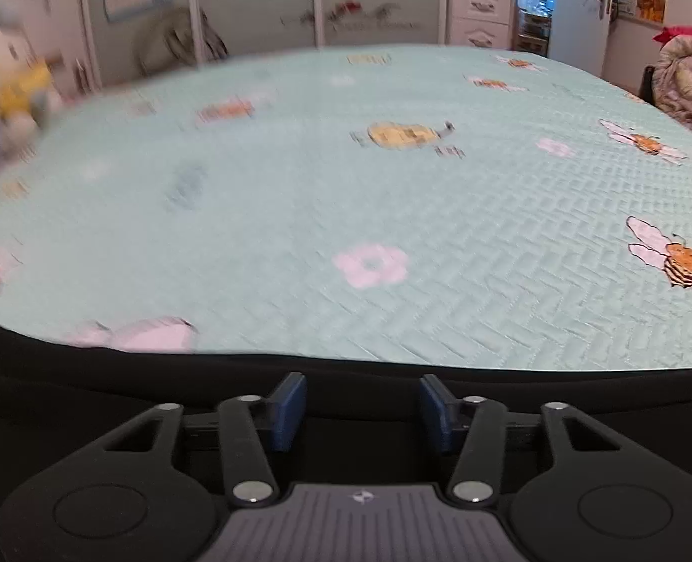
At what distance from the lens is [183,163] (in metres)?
0.410

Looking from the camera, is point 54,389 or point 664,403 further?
point 54,389

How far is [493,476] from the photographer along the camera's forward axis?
5.7 centimetres

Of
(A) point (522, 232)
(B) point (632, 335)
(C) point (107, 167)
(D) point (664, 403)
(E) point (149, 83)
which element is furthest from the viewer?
(E) point (149, 83)

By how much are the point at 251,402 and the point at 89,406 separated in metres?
0.104

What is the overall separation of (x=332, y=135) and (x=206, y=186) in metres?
0.167

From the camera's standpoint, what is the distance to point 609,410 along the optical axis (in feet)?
0.384

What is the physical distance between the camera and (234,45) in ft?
5.460

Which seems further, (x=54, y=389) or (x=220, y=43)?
(x=220, y=43)

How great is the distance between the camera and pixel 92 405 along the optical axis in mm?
134

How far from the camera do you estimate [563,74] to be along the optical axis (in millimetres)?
839

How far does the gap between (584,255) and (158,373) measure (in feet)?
0.971

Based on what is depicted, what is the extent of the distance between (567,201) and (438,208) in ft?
0.453

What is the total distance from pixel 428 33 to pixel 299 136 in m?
1.758

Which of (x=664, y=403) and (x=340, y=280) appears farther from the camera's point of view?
(x=340, y=280)

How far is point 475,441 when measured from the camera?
0.229 feet

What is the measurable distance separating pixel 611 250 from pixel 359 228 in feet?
0.701

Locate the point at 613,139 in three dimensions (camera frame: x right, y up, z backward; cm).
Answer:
(42.9, 23.7, -46.1)

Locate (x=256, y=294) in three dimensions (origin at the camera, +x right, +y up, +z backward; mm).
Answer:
(-58, -8, -238)

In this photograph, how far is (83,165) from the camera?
18.48 inches

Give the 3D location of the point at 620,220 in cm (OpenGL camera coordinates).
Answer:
(26.5, 6.2, -28.8)

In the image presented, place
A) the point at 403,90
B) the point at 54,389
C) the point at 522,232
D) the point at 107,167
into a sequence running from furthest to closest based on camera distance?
the point at 403,90 > the point at 107,167 > the point at 522,232 > the point at 54,389

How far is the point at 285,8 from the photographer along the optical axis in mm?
1554
